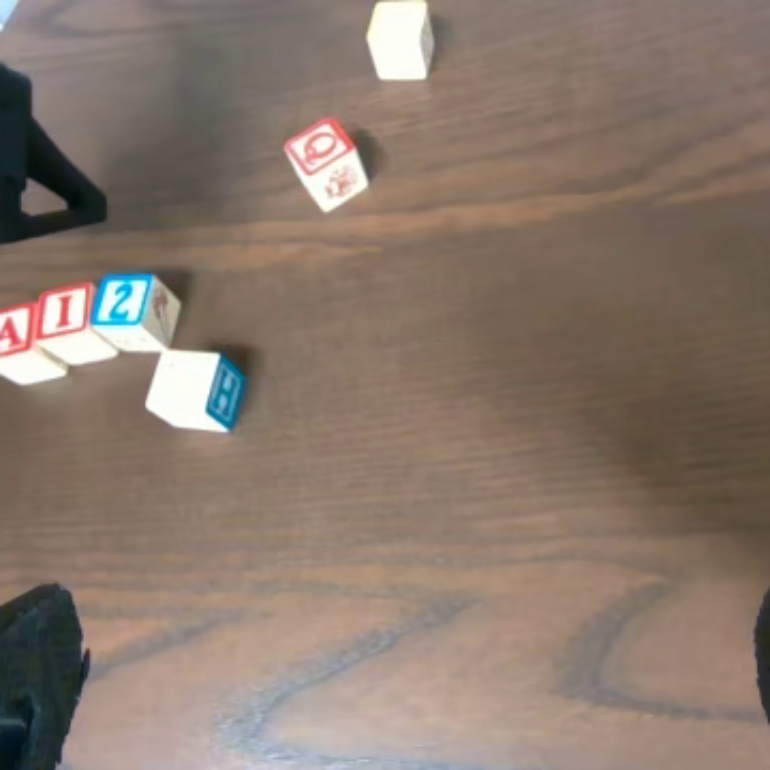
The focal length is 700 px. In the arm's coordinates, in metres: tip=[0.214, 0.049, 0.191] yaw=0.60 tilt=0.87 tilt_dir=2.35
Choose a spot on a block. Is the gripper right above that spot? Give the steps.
Block: at (197, 386)
Going straight down, the gripper lands at: (512, 676)
Error right in the picture: about -0.134 m
Error up in the picture: about 0.121 m
Picture right, in the arm's axes = (cos(yaw), sin(yaw)) = (cos(0.60), sin(0.60)) = (0.825, 0.565)
Picture up, in the arm's axes = (-sin(yaw), cos(yaw)) = (-0.565, 0.825)
Move = error right * picture right + error up * picture up = -0.134 * (0.825, 0.565) + 0.121 * (-0.565, 0.825) = (-0.179, 0.024) m
Goal = tip + move = (0.214, 0.049) + (-0.179, 0.024) = (0.035, 0.073) m
Length of the move = sqrt((-0.179)^2 + 0.024^2) = 0.181 m
Lined up (within 0.02 m)? 0.181 >= 0.02, so no
